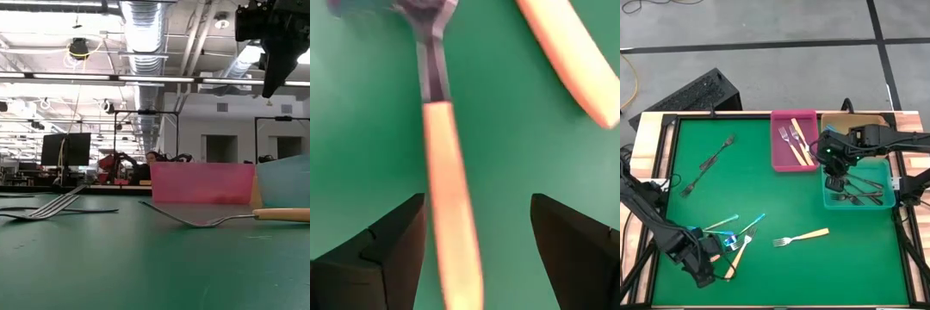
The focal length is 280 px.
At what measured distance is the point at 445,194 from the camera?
0.11m

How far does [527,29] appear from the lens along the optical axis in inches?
4.88

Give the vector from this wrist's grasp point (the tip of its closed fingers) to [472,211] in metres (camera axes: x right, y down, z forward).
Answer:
(-0.002, 0.007, 0.027)

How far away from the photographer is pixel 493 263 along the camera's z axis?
14.6 cm

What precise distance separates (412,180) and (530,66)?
0.07 metres

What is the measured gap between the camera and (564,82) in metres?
0.13

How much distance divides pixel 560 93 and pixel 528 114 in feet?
0.06

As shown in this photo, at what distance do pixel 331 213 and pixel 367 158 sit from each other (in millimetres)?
29

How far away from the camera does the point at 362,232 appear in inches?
2.81

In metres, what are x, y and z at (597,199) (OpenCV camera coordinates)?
(0.072, 0.024, 0.155)

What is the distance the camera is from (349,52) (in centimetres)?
10.7

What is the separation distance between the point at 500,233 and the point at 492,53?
8.7 cm

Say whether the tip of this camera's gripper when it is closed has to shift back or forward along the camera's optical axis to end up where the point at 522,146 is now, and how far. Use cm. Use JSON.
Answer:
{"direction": "forward", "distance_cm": 2.6}

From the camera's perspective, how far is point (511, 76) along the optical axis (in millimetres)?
127

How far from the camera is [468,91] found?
0.12 metres

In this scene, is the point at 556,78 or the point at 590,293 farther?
the point at 556,78

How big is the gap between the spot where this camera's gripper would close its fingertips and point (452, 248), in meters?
0.02

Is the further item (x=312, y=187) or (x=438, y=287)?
(x=438, y=287)

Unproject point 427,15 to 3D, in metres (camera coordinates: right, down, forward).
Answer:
(-0.015, -0.054, 0.108)

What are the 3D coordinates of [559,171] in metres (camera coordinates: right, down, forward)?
(0.048, 0.008, 0.144)

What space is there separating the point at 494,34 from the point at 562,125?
2.15 inches

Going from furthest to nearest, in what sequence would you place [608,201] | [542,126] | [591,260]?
[608,201], [542,126], [591,260]

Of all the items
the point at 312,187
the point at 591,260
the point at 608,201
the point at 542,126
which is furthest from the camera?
the point at 608,201

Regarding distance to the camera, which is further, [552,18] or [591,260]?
[552,18]

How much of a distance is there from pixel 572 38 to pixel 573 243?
87 millimetres

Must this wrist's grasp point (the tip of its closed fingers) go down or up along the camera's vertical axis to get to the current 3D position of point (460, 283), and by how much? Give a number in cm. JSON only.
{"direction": "down", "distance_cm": 3.5}

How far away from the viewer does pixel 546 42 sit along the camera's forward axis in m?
0.12
